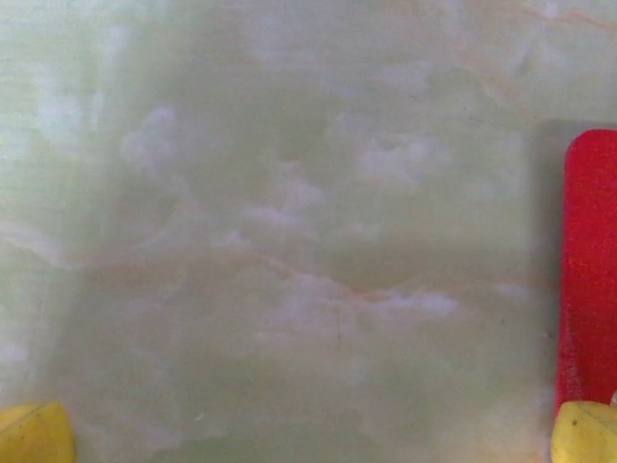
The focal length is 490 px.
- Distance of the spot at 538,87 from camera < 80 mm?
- No.
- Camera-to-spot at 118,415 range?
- Around 94 mm.
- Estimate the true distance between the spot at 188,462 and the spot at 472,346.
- Around 61 mm.
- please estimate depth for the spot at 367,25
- Around 107 mm.
